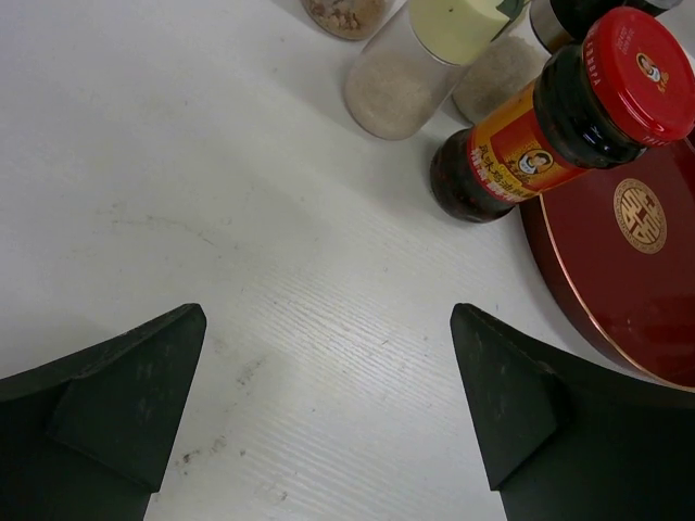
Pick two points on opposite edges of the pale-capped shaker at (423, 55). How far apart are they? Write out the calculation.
Real span: about 5.1 cm
Edges: (387, 24), (455, 84)
Apparent span = sqrt((455 - 387)^2 + (84 - 24)^2) = 91 px
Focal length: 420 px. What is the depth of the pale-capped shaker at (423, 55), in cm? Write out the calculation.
Depth = focal length * real span / apparent span = 420 * 5.1 / 91 = 23.5 cm
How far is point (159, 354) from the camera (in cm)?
11.7
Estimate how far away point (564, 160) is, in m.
0.211
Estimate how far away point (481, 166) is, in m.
0.248
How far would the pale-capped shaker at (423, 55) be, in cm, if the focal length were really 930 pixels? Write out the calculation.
Depth = focal length * real span / apparent span = 930 * 5.1 / 91 = 52.1 cm
